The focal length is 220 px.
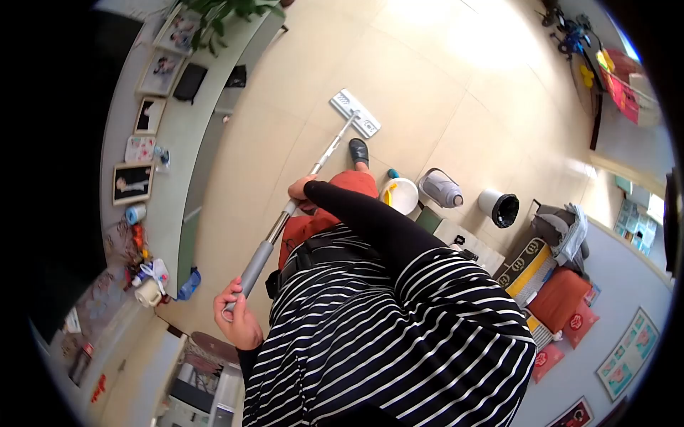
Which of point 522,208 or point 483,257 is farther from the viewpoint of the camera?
point 522,208

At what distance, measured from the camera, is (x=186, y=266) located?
1.183 metres

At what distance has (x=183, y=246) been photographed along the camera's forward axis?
1061 mm

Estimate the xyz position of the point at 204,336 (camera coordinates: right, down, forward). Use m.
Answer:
(-1.519, 1.224, 1.738)

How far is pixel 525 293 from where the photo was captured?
128.3 cm

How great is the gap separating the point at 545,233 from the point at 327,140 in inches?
68.41

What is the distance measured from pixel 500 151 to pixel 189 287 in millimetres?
2561

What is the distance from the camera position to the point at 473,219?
147.3 centimetres

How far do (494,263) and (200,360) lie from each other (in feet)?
10.677

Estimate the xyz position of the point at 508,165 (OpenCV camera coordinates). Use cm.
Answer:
(125.4, -43.7, 131.1)

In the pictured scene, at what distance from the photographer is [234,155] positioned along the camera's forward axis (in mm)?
1209

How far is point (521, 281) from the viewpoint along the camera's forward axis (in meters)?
1.260

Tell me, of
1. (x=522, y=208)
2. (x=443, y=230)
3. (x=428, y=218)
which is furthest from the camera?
(x=522, y=208)

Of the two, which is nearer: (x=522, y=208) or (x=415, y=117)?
(x=415, y=117)

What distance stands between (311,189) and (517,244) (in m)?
1.797

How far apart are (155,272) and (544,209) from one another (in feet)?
9.468

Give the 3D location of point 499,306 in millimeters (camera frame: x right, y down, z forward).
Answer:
(141, 78, 154)

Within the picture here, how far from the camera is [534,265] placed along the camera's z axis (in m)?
1.202

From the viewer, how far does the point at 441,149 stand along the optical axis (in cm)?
126.9

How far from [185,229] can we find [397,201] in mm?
1224

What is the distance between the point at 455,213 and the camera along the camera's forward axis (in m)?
1.411

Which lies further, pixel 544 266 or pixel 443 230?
pixel 544 266

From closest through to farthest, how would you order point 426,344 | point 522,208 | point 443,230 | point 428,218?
point 426,344 → point 443,230 → point 428,218 → point 522,208
